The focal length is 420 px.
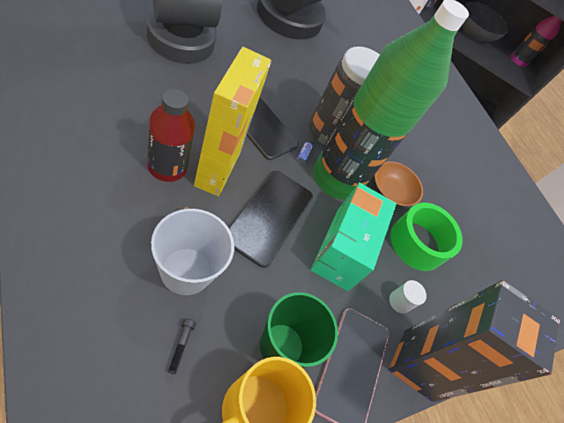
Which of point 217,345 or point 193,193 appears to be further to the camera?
point 193,193

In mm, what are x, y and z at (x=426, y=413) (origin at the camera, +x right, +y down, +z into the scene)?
(490, 688, 1437)

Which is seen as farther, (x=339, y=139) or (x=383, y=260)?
(x=383, y=260)

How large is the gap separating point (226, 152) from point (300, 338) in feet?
0.826

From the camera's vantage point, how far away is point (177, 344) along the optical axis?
48.3cm

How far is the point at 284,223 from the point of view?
1.999 ft

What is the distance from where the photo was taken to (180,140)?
1.728ft

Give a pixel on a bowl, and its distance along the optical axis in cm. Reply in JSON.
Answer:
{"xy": [398, 184], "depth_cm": 72.4}

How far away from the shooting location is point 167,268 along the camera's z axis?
529 millimetres

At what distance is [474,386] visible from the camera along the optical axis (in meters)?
0.470

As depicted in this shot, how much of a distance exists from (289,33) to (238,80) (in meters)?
0.420

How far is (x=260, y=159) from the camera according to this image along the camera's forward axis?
2.188 ft

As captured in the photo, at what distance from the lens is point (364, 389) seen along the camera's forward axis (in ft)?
1.706

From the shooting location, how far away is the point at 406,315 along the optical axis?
1.970 feet

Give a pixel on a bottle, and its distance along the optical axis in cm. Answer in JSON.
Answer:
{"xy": [389, 102], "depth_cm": 50.6}

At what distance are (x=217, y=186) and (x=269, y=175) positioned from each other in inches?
3.67

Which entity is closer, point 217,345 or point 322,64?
point 217,345

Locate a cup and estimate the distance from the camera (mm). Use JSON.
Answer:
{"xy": [300, 330], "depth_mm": 529}

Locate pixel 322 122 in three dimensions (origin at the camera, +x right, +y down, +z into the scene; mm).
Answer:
(65, -145, 689)

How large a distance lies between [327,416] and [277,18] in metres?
0.697
